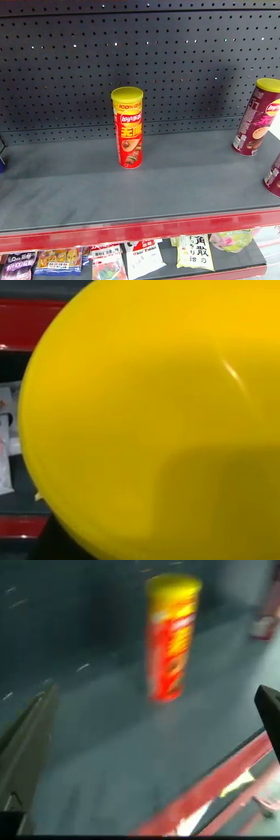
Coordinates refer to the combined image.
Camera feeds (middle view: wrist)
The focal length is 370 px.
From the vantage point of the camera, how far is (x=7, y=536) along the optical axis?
627 mm

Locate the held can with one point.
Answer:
(213,411)

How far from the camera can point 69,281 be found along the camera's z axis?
302 millimetres

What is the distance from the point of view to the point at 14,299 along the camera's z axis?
0.29 metres

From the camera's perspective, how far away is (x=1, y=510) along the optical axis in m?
0.62

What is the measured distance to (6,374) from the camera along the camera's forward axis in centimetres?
75.0

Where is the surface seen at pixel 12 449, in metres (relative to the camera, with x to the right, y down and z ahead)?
(-0.228, 0.055, 0.665)

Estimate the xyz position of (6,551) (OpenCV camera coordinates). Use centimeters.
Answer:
(-35.0, 34.6, 95.7)

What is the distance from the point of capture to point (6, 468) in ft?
2.11

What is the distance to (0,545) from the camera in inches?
38.07

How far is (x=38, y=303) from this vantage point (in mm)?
291
